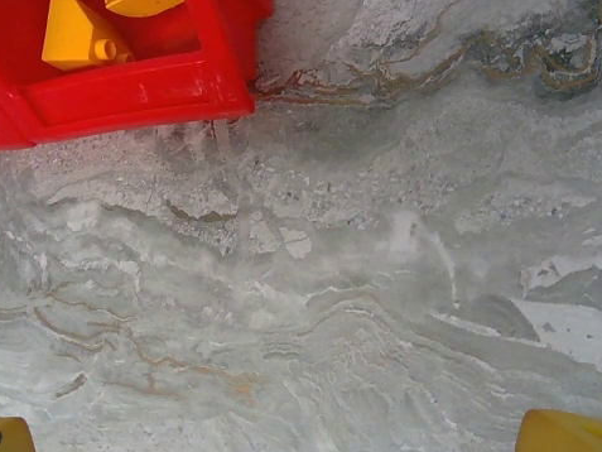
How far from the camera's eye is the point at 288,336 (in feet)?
0.708

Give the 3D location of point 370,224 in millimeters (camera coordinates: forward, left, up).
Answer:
(209, -29, 1)

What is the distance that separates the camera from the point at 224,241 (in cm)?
23.1

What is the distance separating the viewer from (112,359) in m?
0.246

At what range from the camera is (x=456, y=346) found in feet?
0.633

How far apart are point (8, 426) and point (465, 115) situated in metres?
0.184

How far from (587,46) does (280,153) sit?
0.407 feet

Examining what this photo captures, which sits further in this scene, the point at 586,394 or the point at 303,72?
the point at 303,72

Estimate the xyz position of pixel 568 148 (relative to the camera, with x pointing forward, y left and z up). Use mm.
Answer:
(188, -98, 28)

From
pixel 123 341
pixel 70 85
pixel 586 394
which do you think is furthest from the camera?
pixel 123 341

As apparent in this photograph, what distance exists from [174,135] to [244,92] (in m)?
0.064

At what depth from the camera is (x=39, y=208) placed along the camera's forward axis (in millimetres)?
272

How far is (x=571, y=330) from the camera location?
181mm

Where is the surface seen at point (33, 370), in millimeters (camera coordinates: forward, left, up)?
(263, 151, -81)

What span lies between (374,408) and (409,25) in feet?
0.523

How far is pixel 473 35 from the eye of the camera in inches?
7.99

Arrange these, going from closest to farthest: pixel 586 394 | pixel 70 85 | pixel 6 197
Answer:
pixel 586 394, pixel 70 85, pixel 6 197

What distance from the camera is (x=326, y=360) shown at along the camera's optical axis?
0.209 m

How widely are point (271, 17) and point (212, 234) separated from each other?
105 mm

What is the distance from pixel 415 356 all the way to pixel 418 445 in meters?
0.035

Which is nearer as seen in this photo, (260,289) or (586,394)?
(586,394)

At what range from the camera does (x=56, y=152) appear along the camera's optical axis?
272 millimetres
